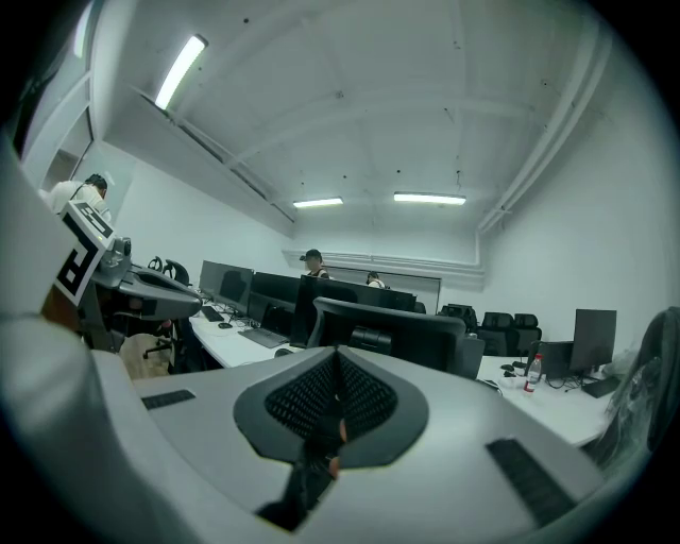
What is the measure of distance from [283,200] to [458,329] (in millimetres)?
4724

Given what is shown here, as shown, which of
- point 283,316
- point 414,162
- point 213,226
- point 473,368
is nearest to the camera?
point 473,368

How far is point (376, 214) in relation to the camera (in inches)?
157.43

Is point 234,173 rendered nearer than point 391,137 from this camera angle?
No

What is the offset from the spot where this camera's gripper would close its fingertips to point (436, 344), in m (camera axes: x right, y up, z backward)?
(0.168, -0.075, -0.129)

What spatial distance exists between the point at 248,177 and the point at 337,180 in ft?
7.521

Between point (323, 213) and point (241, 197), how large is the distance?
231.4cm

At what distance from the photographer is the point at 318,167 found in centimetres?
297.5

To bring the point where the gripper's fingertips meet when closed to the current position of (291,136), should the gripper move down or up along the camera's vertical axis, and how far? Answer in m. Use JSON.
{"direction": "up", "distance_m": 2.212}

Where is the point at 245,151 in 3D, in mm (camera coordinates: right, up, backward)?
(-1913, 2374, -2520)

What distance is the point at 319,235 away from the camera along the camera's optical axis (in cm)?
468.7

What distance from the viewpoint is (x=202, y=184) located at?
253.6cm

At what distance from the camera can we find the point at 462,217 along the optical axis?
10.192 ft

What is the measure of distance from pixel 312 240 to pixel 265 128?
10.339 feet

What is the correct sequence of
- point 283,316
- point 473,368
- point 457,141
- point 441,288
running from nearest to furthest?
1. point 473,368
2. point 283,316
3. point 457,141
4. point 441,288

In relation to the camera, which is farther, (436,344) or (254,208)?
(254,208)

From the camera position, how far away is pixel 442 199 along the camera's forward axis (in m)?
2.306

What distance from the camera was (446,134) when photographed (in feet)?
5.400

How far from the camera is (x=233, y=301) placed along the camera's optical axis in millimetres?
1319

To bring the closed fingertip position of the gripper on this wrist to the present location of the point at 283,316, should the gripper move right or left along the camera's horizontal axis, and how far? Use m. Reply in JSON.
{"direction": "left", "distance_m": 0.451}

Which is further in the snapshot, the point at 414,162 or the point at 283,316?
the point at 414,162

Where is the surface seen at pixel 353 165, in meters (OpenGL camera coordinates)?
(0.230, 2.005, -2.769)

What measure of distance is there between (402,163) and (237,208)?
12.344ft

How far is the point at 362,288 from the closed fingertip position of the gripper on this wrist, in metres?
0.695

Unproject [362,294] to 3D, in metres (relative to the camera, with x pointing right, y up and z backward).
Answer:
(0.107, -0.126, -0.789)

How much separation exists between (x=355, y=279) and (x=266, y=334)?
3.458m

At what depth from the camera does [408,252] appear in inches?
142.36
